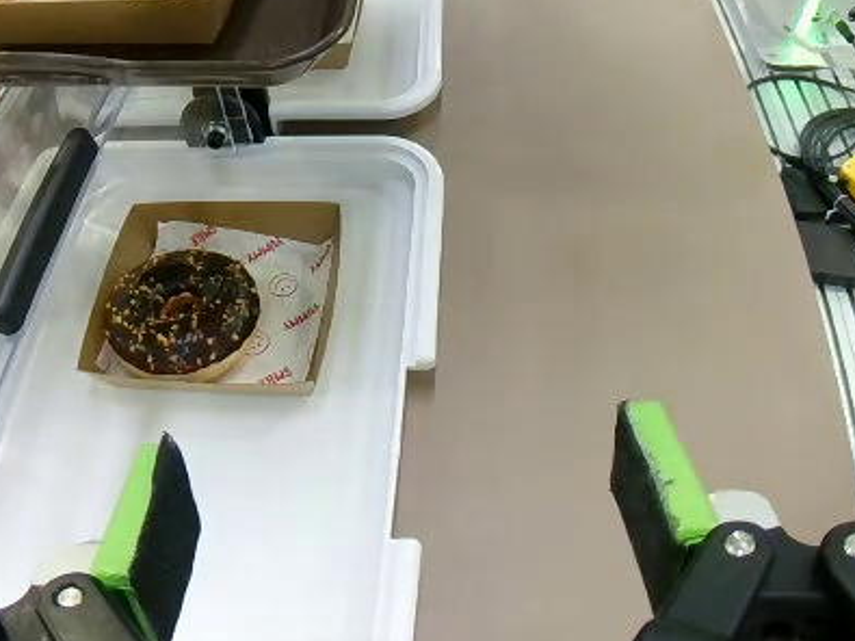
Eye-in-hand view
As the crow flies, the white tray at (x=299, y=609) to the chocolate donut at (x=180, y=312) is 182 mm.
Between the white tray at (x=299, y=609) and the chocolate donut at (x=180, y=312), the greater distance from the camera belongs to the chocolate donut.
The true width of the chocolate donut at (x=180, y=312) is 91 mm.
